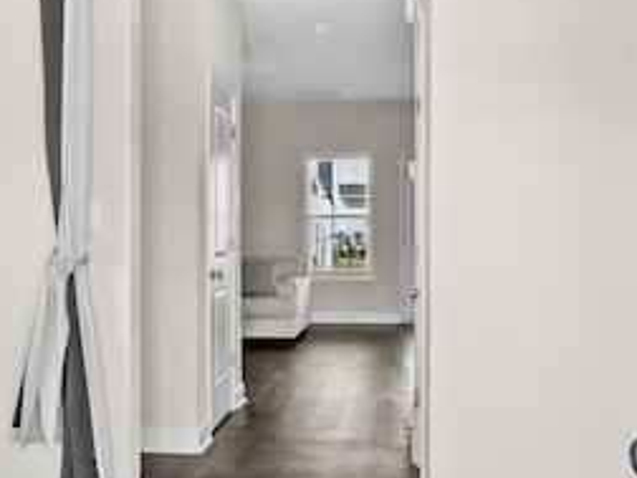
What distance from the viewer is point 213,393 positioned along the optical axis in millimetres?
4627

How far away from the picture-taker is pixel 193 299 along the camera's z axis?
168 inches

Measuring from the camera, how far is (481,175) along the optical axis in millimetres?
2611

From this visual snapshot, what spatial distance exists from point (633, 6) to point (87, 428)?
225cm

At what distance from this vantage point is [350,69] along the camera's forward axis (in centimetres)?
775

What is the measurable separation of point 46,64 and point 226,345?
2.43 metres

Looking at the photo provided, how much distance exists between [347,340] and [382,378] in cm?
215

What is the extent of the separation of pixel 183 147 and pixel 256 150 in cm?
561

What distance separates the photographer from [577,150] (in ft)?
8.48

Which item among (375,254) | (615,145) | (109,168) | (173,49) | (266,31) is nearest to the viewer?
(615,145)

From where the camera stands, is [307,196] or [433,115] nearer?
[433,115]

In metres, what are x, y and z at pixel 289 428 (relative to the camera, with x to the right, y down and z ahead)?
(-0.16, 1.06, 4.76)

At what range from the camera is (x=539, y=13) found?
259cm

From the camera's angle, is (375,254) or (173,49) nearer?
(173,49)

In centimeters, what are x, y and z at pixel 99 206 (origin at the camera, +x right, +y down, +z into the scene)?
(-81, -12, 317)

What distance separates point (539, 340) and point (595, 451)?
379 millimetres

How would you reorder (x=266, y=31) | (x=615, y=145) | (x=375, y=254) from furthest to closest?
(x=375, y=254)
(x=266, y=31)
(x=615, y=145)

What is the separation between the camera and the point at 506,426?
8.55ft

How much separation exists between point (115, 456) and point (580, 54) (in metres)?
2.13

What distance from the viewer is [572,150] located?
2587 mm

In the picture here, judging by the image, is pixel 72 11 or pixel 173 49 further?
pixel 173 49

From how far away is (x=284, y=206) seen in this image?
988cm

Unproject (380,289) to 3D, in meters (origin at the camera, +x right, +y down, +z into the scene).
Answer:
(0.72, 0.58, 9.82)
